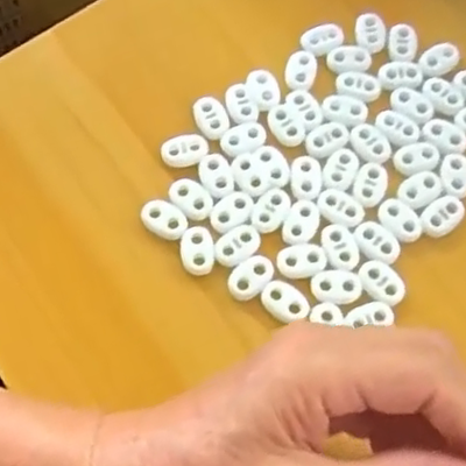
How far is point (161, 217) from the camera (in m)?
0.34
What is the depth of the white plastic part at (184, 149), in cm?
36.1
